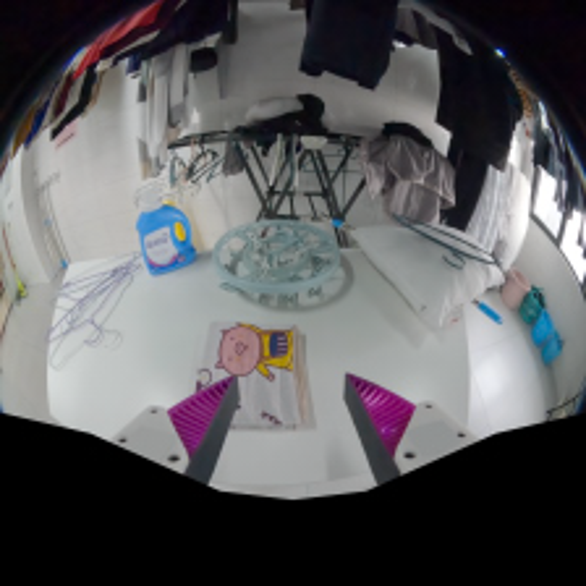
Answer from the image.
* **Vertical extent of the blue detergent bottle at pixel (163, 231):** 9 in
